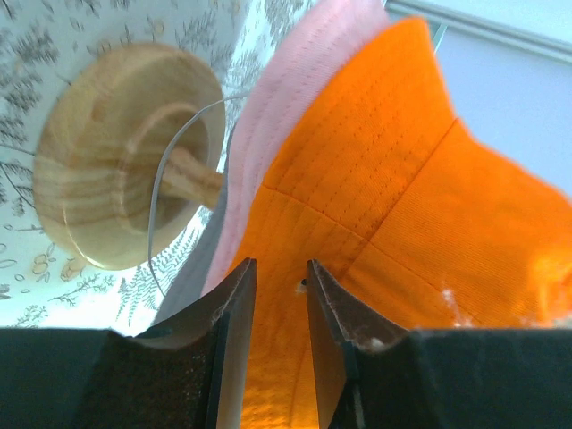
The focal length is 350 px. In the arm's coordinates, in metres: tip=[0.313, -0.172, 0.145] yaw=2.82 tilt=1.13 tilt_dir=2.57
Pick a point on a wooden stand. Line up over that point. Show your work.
Wooden stand: at (110, 129)
Spot straight below the gripper: (279, 262)
Error right in the picture ≈ 0.026 m (measured in the arm's xy plane; from this camera angle, the point appears left of the landing spot)
Error up in the picture ≈ 0.002 m
Picture right, in the arm's axes = (cos(yaw), sin(yaw)) = (cos(2.82), sin(2.82)) = (-0.949, 0.316)
Picture up, in the arm's axes = (-sin(yaw), cos(yaw)) = (-0.316, -0.949)
Move = error right × picture right + error up × picture up = 0.026 × (-0.949, 0.316) + 0.002 × (-0.316, -0.949) = (-0.025, 0.006) m
Target = tip + move = (0.313, -0.172) + (-0.025, 0.006) = (0.288, -0.166) m
Length of the move = √((-0.025)² + 0.006²) = 0.026 m
Lined up already (within 0.02 m)? 0.026 ≥ 0.02, so no
